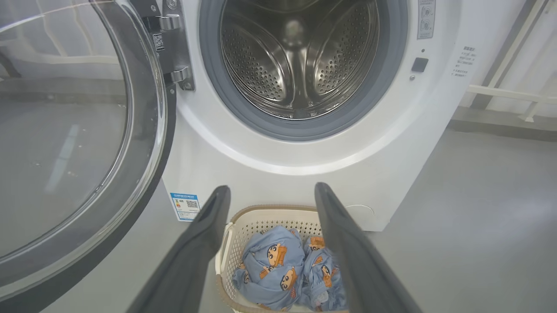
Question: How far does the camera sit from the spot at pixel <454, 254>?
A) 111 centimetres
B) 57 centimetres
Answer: B

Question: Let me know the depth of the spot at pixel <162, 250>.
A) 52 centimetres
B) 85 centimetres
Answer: A

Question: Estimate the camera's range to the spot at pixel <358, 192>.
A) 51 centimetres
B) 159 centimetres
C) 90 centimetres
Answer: A

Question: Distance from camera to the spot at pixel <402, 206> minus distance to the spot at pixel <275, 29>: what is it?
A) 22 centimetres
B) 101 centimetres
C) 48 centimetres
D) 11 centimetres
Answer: D

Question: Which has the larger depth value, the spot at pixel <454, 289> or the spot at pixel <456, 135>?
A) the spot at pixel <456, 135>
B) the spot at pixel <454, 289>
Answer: A

